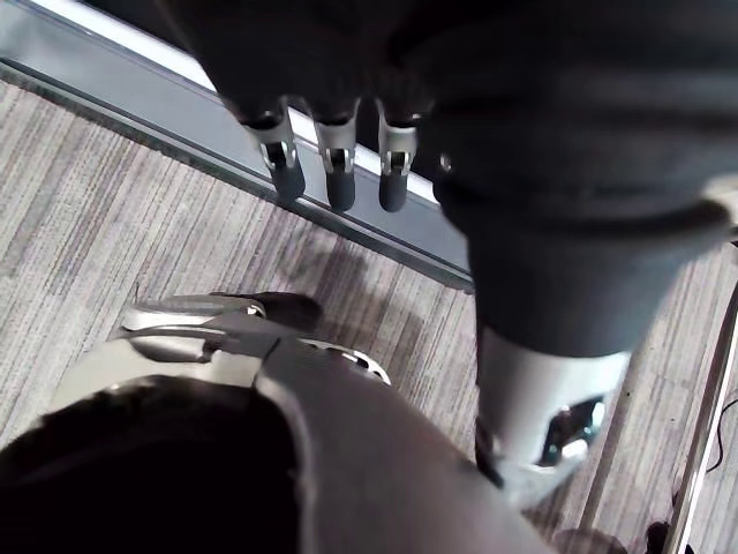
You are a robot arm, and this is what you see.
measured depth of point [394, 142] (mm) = 149
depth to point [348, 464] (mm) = 88
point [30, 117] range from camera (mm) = 504
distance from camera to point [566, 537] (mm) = 663
